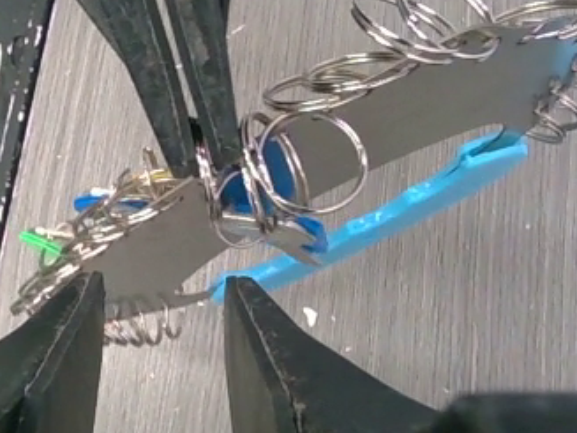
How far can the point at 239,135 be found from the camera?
0.458 feet

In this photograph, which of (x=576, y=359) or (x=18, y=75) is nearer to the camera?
(x=576, y=359)

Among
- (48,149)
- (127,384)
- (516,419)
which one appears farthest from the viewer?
(48,149)

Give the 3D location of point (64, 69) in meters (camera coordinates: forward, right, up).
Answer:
(0.429, -0.144, 0.095)

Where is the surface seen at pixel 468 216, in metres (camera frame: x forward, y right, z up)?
(0.415, 0.100, 0.000)

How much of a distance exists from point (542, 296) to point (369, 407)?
35.2 centimetres

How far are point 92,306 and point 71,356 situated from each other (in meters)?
0.025

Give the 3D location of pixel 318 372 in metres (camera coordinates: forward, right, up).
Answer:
(0.093, 0.004, -0.020)

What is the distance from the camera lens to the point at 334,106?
162mm

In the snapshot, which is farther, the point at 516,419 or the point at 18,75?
the point at 18,75

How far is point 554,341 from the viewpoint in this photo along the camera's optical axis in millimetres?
403

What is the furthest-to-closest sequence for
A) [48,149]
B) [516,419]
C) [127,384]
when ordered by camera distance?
1. [48,149]
2. [127,384]
3. [516,419]

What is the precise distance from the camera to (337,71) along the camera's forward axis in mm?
168

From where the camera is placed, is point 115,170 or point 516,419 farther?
point 115,170

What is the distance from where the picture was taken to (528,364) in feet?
1.314

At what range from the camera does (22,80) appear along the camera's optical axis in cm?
42.7

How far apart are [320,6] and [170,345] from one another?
227mm

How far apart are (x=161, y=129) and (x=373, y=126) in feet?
0.209

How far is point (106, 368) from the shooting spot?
0.395 m

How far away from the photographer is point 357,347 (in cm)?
40.0

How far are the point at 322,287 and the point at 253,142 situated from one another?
0.268 meters

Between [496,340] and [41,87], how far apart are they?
31.0cm

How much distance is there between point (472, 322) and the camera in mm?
404
